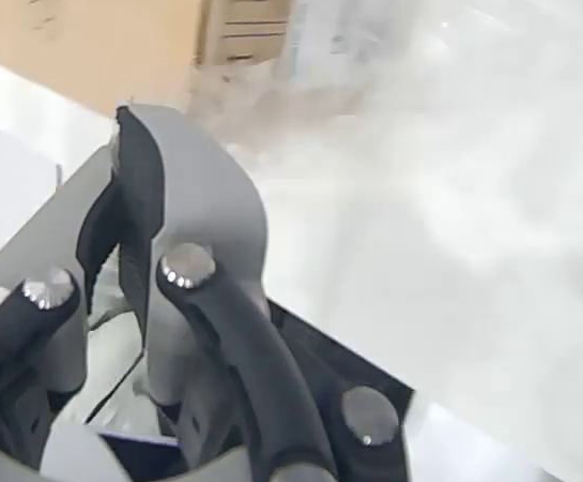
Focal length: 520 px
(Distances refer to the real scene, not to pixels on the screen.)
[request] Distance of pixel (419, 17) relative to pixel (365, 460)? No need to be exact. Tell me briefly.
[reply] The Euclidean distance from pixel (365, 460) to pixel (419, 17) measures 32cm.
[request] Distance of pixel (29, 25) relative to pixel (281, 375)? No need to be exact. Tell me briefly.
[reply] The Euclidean distance from pixel (281, 375) to pixel (29, 25) measures 35cm.
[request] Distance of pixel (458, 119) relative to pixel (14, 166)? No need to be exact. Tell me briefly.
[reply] The Euclidean distance from pixel (14, 166) to pixel (458, 119) measures 207cm.
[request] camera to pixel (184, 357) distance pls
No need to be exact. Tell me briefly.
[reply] In camera coordinates, pixel (184, 357) has a depth of 9cm.
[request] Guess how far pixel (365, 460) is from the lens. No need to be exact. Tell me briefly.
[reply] The scene depth at pixel (365, 460) is 7cm.
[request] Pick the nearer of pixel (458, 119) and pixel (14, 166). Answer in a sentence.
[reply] Between pixel (458, 119) and pixel (14, 166), the one more in the foreground is pixel (458, 119).
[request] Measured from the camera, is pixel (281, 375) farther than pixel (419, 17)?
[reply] No
